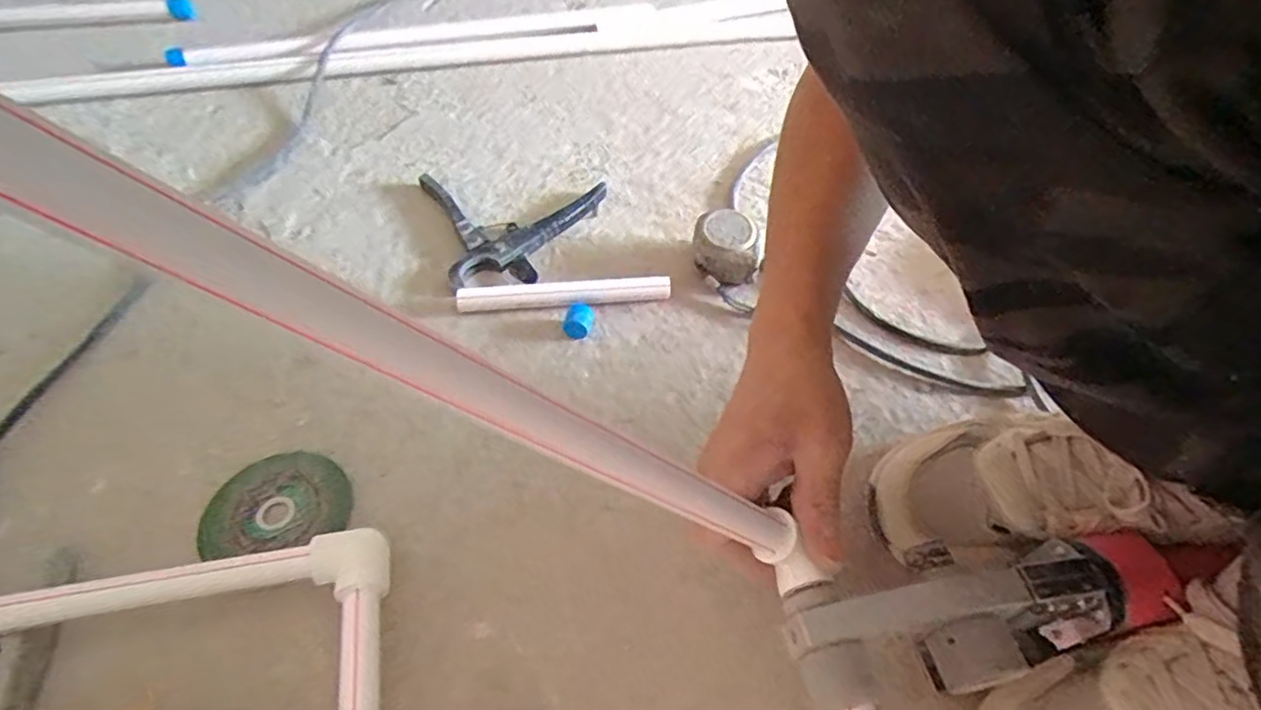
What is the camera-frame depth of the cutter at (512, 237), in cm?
62.7
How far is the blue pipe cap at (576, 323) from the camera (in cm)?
54.5
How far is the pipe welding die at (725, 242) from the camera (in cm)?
59.2
